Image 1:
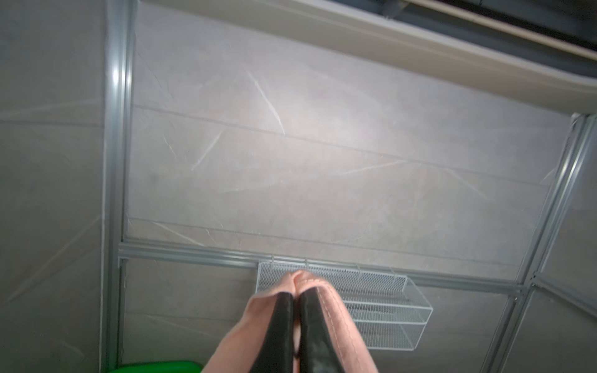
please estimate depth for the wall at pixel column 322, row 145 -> 52.9 cm
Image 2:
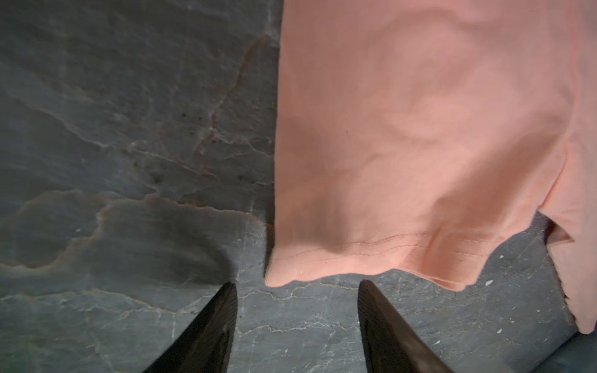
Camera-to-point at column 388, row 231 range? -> 11.4 cm
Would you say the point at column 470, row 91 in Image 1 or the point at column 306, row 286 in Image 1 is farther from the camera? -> The point at column 470, row 91 in Image 1
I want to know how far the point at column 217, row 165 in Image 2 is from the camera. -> 7.7 cm
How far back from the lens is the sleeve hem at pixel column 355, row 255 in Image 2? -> 11.2 cm
